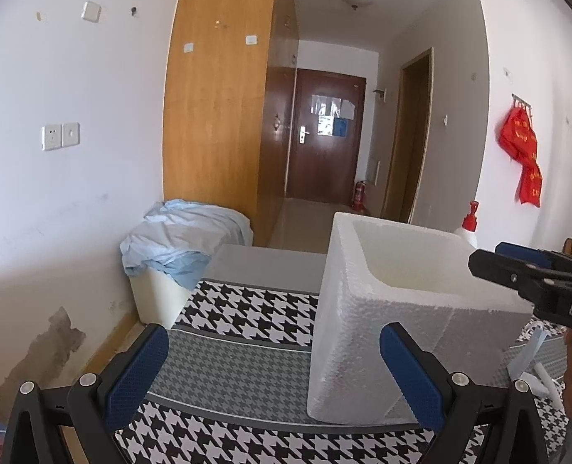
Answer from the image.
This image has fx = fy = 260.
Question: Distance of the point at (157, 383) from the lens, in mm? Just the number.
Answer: 221

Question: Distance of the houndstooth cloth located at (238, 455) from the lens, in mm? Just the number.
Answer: 162

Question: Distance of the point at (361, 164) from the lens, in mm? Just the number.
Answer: 3733

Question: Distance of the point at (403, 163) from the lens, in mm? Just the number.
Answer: 2592

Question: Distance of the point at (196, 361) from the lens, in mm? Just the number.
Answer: 262

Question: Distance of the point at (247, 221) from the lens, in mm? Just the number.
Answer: 1441

